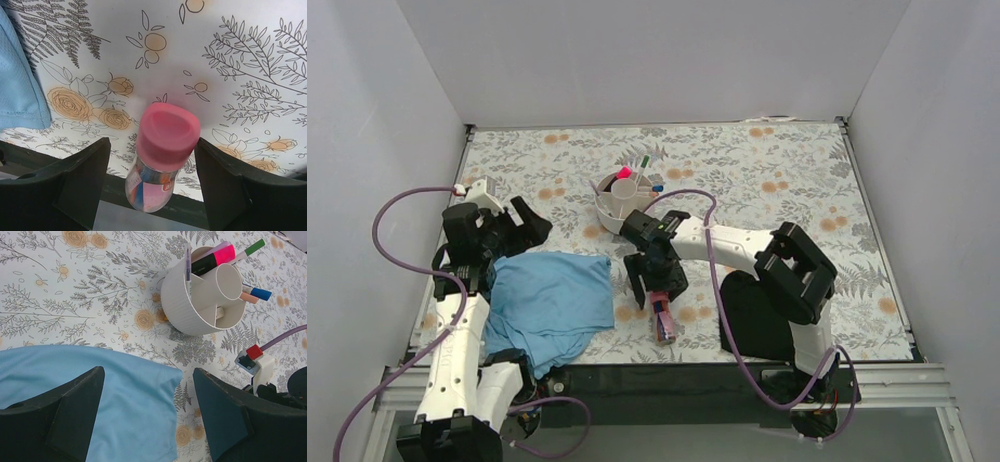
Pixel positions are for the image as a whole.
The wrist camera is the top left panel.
From the viewpoint of this photo, the stubby tube at (165, 134) is 4.8 inches away.
In the left-right direction, the stubby tube at (165, 134) is displaced from the claw by 0.4 inches right.
